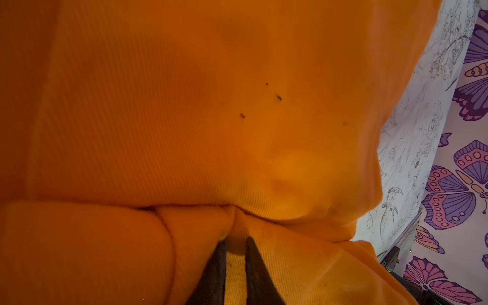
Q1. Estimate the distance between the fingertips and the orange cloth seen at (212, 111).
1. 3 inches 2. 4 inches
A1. 1

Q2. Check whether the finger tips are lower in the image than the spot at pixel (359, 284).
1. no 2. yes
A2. 1

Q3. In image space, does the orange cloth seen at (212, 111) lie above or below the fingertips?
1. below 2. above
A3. 2

